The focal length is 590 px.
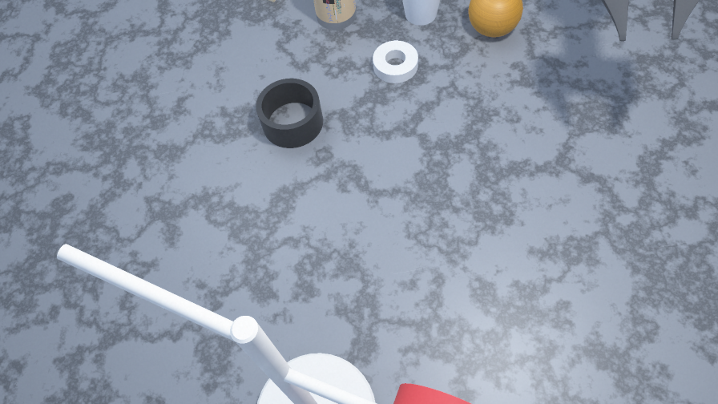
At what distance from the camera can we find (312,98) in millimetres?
870

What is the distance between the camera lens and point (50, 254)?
2.712 ft

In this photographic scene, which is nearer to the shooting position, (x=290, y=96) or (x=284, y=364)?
(x=284, y=364)

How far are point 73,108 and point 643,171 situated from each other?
86.8 cm

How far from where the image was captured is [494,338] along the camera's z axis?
0.728m

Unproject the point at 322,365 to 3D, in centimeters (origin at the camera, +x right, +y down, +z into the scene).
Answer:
(-4.4, 19.7, 71.3)

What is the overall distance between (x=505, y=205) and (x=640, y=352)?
24.5cm

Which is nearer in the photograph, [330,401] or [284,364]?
[284,364]

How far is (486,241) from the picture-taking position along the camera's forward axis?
31.11 inches

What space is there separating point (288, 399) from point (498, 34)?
62.2cm

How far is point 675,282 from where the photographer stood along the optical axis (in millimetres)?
746

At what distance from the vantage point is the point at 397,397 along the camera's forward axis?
569 mm

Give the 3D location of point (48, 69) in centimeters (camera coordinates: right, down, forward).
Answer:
(-52.0, -22.2, 99.3)

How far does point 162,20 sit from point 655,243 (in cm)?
85.5

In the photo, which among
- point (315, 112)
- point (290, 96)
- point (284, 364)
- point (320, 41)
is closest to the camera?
point (284, 364)

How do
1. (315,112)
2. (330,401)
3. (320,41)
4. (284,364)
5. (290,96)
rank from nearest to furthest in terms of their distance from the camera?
(284,364), (330,401), (315,112), (290,96), (320,41)

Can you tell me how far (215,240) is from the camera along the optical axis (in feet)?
2.686

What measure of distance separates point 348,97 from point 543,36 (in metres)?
0.330

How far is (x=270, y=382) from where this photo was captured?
0.708 meters

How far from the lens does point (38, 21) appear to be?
41.31 inches

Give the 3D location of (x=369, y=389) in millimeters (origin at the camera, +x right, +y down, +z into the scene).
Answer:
(12, 220, 697)

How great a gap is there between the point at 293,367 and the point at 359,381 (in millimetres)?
81

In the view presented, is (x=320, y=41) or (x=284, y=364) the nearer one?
(x=284, y=364)
